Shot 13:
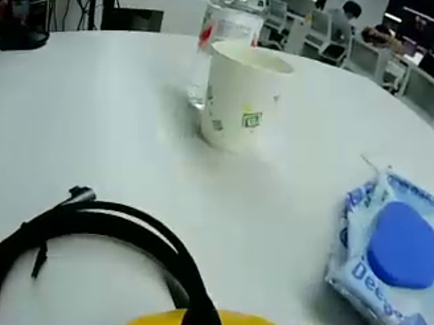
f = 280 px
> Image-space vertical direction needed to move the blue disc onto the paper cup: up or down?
up
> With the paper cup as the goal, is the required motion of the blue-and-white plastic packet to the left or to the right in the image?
left
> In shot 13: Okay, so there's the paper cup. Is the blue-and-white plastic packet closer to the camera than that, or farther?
closer
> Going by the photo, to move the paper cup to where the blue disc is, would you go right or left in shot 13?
right
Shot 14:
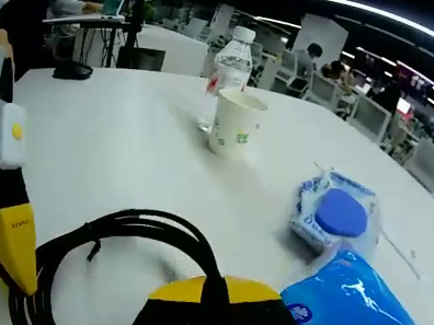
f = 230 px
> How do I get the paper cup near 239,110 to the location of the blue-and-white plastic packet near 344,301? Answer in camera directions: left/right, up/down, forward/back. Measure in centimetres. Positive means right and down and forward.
+5.1, +16.1, -17.1
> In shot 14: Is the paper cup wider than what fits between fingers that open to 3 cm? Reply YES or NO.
YES
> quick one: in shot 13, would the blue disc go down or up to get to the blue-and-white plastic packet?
down
